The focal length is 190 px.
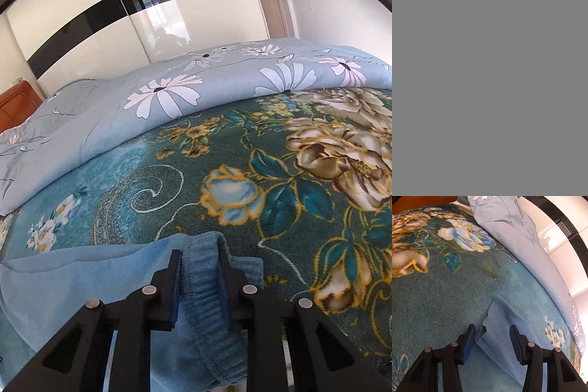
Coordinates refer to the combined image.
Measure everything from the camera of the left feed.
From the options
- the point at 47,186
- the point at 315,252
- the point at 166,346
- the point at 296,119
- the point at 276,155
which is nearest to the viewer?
the point at 166,346

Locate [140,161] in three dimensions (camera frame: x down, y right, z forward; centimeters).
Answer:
(-6.0, -9.5, 30.5)

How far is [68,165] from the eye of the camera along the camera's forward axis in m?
0.392

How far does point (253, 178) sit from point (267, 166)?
25mm

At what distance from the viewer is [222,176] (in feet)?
0.727

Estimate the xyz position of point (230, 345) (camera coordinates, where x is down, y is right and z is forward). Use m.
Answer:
(0.096, 0.023, 0.089)

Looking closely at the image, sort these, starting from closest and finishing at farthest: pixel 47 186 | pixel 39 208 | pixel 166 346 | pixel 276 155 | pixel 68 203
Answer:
pixel 166 346 → pixel 276 155 → pixel 68 203 → pixel 39 208 → pixel 47 186

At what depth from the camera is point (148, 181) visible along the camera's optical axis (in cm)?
26.2

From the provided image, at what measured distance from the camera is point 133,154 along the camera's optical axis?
1.083 feet

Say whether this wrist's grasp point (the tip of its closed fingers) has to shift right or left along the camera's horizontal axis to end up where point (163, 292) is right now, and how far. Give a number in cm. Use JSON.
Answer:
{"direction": "left", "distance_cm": 1.7}

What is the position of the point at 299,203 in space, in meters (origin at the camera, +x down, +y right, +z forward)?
(0.006, 0.104, 0.165)

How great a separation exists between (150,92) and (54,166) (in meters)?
0.323

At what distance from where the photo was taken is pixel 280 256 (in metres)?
0.140

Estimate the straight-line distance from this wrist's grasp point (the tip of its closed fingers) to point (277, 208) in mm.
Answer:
96

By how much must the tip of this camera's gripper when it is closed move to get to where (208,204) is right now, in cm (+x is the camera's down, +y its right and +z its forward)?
(-3.5, 1.3, 7.5)

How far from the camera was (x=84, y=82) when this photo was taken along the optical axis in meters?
1.001

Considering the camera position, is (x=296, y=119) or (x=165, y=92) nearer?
(x=296, y=119)

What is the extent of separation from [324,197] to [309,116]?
0.579ft

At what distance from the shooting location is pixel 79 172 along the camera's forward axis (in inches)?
14.84

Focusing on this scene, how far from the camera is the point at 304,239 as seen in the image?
0.141 metres

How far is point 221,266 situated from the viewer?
98 mm

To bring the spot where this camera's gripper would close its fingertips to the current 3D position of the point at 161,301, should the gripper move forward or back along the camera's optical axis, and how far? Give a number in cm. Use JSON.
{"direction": "back", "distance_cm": 5.4}

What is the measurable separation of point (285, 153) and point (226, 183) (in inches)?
3.48

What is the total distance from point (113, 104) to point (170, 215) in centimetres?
40.8

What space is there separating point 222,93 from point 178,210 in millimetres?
251

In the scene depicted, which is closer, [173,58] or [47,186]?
[47,186]
